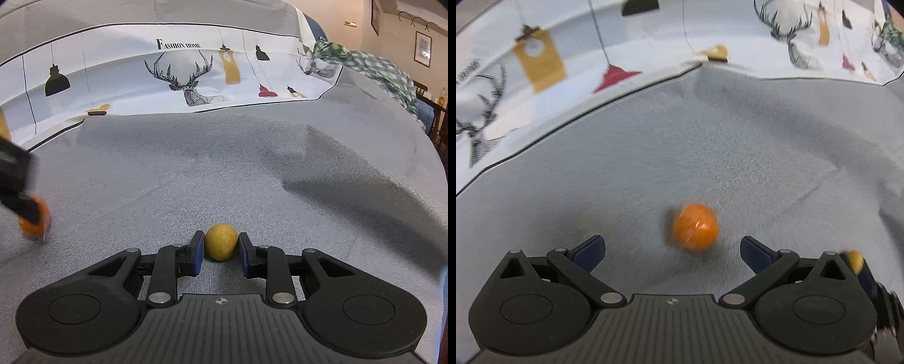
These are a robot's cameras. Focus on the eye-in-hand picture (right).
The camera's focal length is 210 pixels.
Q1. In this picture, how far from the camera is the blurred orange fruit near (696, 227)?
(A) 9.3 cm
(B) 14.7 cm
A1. B

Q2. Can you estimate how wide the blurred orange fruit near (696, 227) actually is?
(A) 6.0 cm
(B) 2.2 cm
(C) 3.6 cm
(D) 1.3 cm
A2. C

